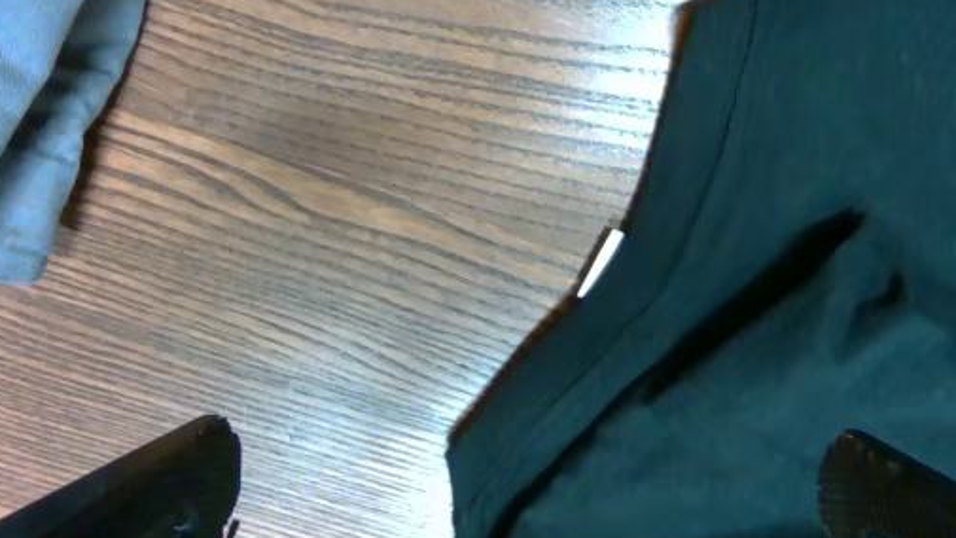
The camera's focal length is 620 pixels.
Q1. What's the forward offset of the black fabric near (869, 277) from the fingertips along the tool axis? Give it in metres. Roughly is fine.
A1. Roughly 0.11 metres ahead of the tips.

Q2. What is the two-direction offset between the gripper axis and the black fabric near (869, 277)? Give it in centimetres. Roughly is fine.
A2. It's 11 centimetres right and 3 centimetres down.

